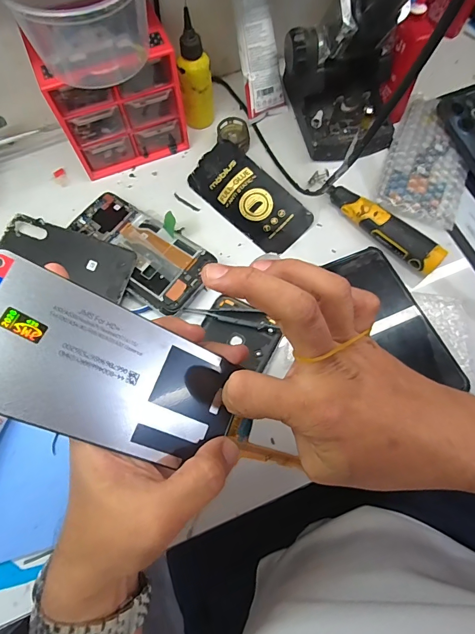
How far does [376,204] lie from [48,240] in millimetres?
354

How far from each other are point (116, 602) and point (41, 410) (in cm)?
12.9

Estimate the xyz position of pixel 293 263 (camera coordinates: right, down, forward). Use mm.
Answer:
(32, -31, 213)

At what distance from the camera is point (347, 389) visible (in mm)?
199

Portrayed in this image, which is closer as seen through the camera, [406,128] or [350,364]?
[350,364]

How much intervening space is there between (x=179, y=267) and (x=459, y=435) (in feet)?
0.888

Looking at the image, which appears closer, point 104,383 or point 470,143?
point 104,383

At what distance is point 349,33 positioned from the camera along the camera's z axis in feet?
1.152

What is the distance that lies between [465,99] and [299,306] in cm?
44.5

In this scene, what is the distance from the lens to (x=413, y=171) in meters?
0.426

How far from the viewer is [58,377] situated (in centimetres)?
18.6

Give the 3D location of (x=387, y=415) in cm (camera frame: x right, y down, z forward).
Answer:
(8.1, 5.3, 20.1)

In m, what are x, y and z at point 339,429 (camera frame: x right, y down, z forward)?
(0.054, 0.059, 0.194)

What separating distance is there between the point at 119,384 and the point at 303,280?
11.7 centimetres

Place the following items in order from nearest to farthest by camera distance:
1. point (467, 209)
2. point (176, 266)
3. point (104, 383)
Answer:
point (104, 383)
point (176, 266)
point (467, 209)

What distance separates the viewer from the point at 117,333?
20.2cm

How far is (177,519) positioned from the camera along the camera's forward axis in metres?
0.182

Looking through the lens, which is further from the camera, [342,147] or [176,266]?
[342,147]

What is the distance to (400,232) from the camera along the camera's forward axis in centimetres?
37.9

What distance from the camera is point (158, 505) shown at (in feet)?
0.588

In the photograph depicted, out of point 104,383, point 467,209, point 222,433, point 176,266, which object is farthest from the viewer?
point 467,209

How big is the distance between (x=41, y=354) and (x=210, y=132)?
0.370m

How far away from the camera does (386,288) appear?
0.370 m
